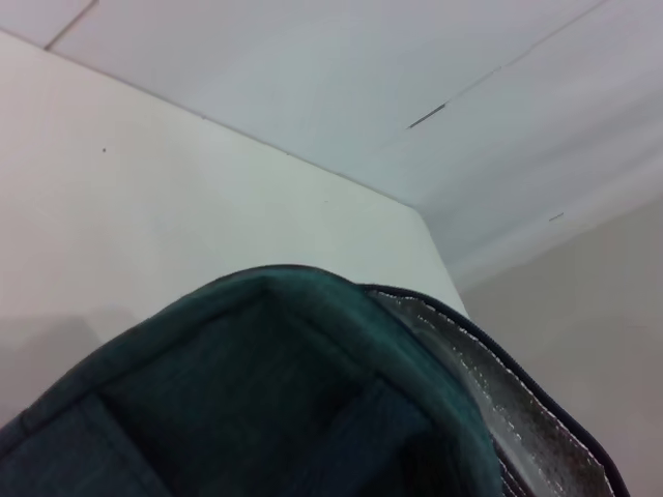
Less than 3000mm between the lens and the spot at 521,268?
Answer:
yes
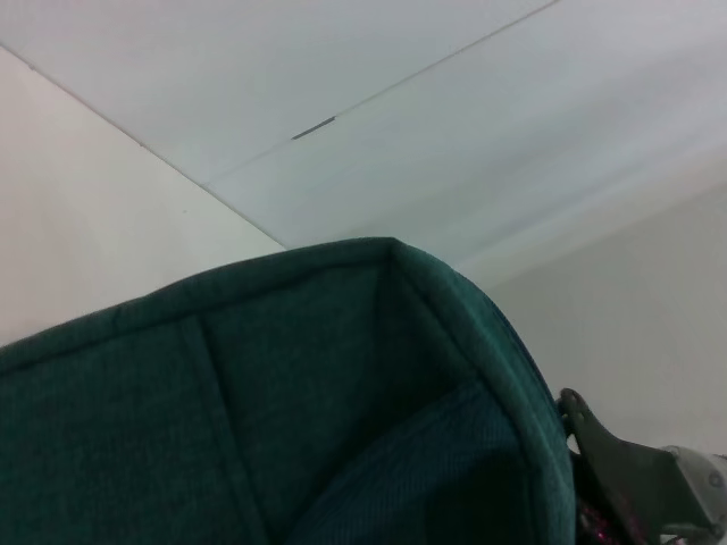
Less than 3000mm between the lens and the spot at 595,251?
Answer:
yes
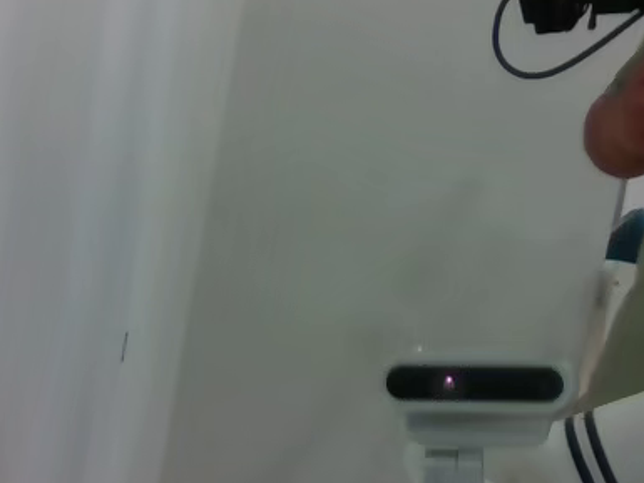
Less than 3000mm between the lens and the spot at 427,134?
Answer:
yes
